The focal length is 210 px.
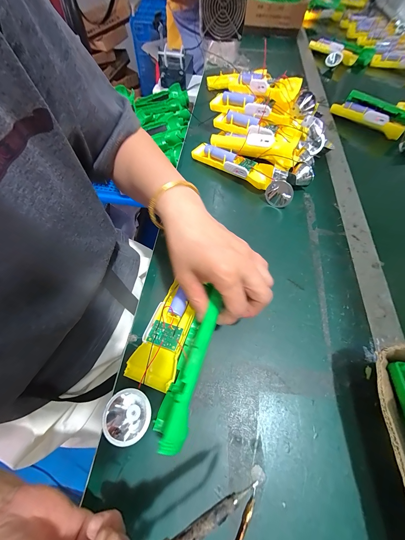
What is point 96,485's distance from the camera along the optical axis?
0.197m

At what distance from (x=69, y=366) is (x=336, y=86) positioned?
3.452 ft

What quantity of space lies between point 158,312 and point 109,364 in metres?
0.135

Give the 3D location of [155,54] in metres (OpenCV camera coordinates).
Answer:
(-0.290, -1.337, 1.314)

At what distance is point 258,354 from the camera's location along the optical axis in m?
0.255

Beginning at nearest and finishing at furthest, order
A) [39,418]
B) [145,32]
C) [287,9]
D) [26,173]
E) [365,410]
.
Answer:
[26,173] → [365,410] → [39,418] → [287,9] → [145,32]

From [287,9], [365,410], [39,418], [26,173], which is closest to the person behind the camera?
[26,173]

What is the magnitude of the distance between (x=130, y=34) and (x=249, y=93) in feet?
5.579

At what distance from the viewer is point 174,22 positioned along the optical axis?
1100mm

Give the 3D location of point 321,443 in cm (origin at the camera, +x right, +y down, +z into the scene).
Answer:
(12.1, 17.7, 21.6)

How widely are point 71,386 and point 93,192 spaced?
0.253 meters

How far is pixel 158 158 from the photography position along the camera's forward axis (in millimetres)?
261

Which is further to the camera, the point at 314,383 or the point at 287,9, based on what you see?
the point at 287,9

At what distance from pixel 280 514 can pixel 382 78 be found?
3.718 feet

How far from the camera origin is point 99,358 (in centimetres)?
30.5

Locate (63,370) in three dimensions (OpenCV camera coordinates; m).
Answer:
(-0.182, 0.132, 0.277)

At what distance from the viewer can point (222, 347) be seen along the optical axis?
0.847 feet

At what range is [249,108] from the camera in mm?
392

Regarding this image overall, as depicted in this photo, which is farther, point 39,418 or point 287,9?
point 287,9

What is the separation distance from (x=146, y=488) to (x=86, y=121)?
36.5 cm

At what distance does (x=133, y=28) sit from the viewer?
1.419 meters

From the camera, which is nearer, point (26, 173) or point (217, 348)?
point (26, 173)

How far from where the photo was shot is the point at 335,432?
0.220m
